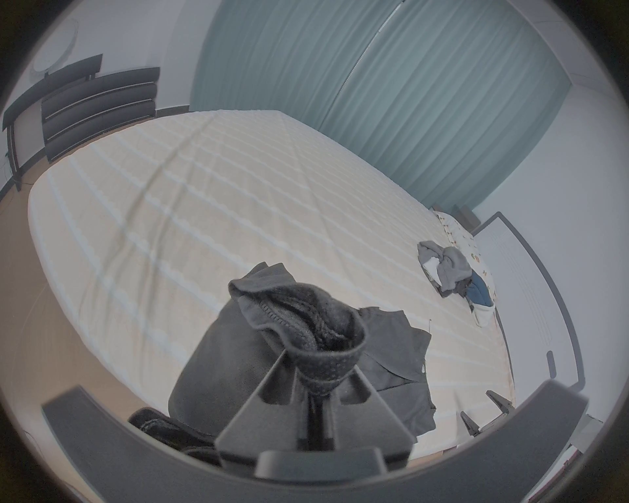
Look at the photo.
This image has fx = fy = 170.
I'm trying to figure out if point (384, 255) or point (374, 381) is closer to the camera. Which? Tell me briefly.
It's point (374, 381).
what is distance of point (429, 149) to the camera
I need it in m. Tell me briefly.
I'd estimate 1.144 metres.
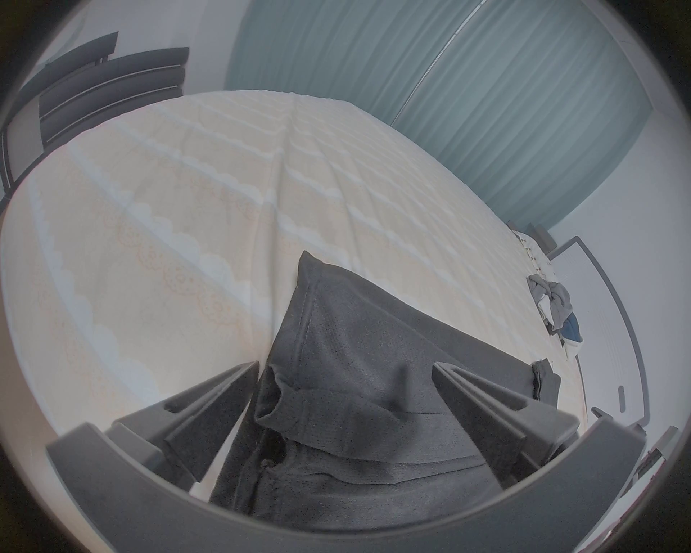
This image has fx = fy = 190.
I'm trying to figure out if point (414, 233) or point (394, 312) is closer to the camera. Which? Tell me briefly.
It's point (394, 312).
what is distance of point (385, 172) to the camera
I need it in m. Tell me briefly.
I'd estimate 0.324 metres.
